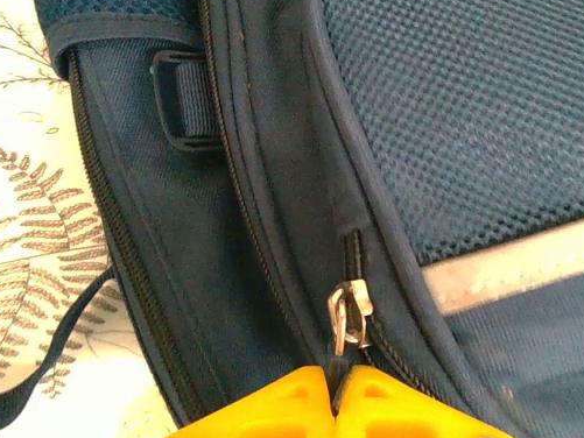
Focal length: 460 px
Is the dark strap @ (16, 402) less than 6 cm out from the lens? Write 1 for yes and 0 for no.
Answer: 0
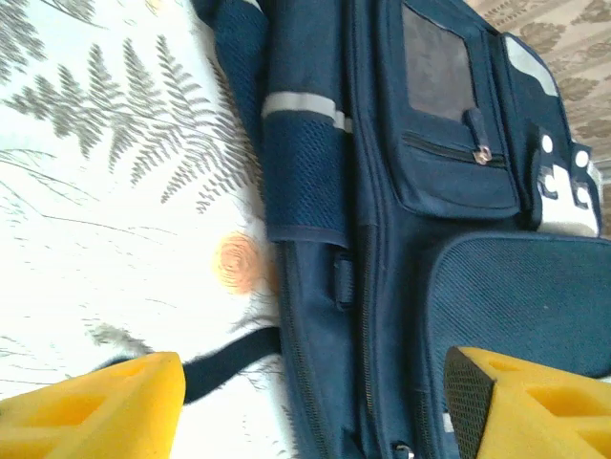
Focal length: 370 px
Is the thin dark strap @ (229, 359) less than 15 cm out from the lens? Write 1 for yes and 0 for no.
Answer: 0
